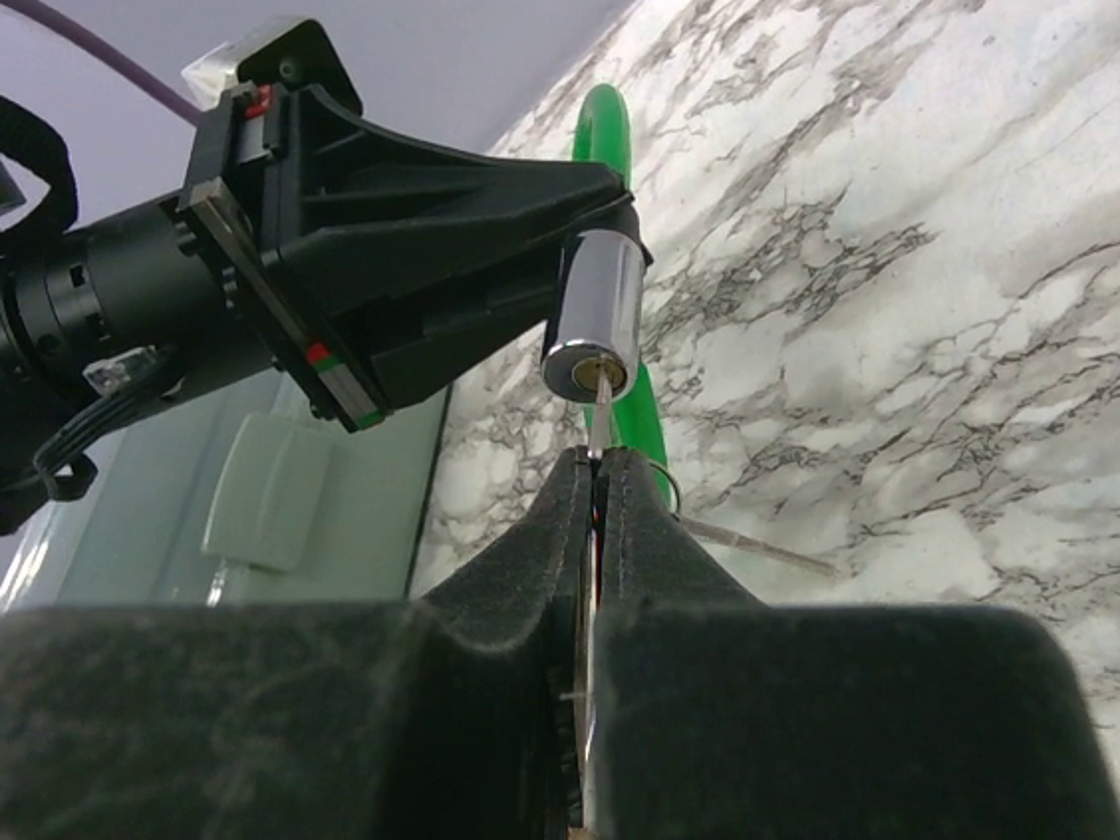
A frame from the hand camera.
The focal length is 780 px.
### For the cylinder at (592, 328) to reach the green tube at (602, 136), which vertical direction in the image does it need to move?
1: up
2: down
1

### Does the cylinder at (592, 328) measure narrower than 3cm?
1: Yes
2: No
1

